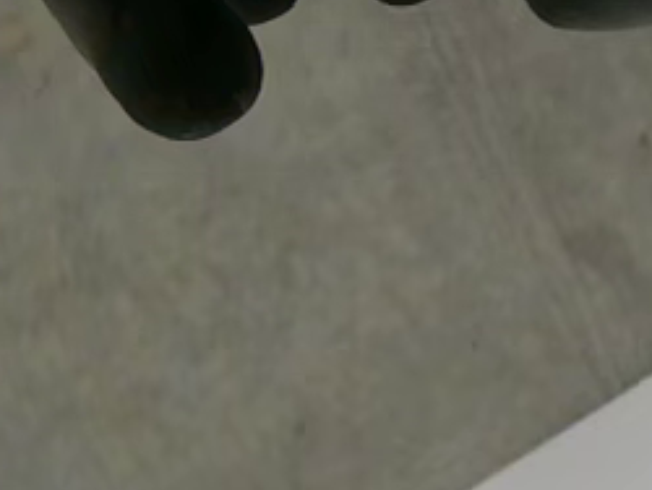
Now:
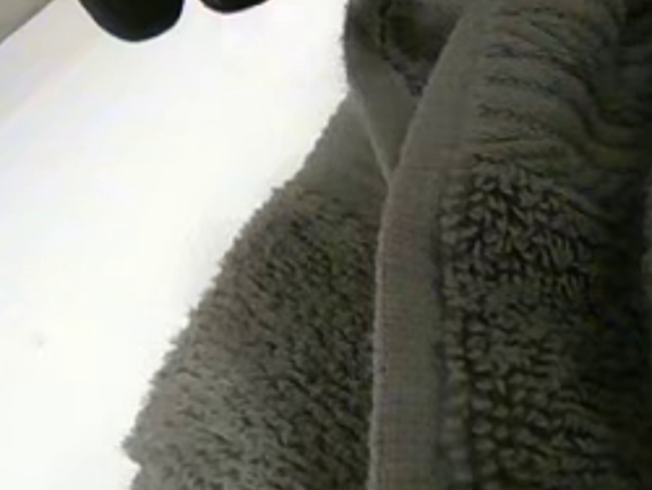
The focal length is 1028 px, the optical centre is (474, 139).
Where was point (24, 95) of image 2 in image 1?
out of view
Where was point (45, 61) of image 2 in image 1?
out of view
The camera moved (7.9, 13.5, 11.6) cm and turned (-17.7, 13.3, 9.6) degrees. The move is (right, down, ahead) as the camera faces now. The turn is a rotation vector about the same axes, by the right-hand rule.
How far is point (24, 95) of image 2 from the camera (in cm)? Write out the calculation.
Same point in image 1: out of view, so can't triangulate
Depth: about 49.5 cm
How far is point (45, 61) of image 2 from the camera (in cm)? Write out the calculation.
Same point in image 1: out of view, so can't triangulate
Depth: about 51.8 cm
